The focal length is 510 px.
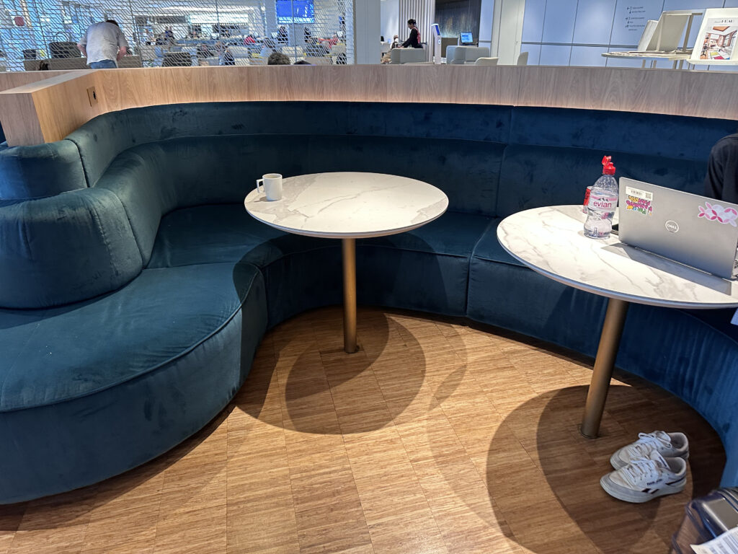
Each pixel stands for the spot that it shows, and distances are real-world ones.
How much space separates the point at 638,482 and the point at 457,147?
5.85 feet

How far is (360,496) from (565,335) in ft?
3.98

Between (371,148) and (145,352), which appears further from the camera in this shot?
(371,148)

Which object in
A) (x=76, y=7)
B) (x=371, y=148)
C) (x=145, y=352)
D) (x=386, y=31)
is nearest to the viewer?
(x=145, y=352)

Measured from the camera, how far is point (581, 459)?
68.9 inches

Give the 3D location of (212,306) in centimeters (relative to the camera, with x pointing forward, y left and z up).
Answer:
(182, 56, -11)

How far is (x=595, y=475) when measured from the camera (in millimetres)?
1688

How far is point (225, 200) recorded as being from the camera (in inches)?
112

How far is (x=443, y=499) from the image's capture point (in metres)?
1.60

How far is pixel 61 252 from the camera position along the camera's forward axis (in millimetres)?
1726

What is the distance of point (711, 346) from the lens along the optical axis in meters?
1.77

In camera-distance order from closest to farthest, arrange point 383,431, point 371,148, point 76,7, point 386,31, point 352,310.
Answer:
point 383,431 < point 352,310 < point 371,148 < point 76,7 < point 386,31

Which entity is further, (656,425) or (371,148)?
(371,148)

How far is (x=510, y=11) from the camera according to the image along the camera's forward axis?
28.0 ft

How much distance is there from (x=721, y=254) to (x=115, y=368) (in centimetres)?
172

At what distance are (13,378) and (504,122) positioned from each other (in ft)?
7.79

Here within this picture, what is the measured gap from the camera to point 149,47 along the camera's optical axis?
4.68 metres

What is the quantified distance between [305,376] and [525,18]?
773cm

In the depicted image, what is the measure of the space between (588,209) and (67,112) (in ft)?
6.88

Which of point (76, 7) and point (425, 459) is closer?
point (425, 459)

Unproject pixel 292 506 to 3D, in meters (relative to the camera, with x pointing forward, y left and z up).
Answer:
(1.58, 0.24, -0.72)

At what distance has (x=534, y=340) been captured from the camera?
96.0 inches

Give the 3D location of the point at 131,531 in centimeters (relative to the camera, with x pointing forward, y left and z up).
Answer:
(150, 70, -75)
